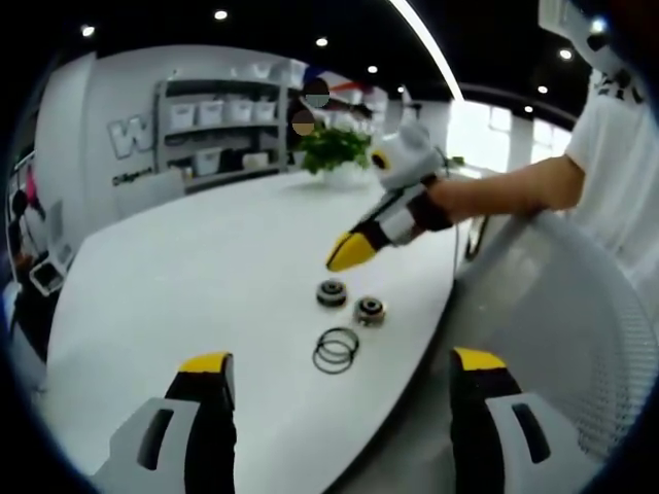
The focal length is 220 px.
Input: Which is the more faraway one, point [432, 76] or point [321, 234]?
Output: point [432, 76]
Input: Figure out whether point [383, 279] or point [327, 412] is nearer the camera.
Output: point [327, 412]
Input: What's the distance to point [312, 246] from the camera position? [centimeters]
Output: 44.6 cm
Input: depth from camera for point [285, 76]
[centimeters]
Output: 200.5 cm
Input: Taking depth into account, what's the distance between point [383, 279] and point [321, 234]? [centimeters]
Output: 21.0 cm
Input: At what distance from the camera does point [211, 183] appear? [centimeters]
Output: 227.2 cm
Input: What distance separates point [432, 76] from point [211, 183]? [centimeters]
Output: 489.1 cm
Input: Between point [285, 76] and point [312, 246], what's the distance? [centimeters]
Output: 273.8 cm
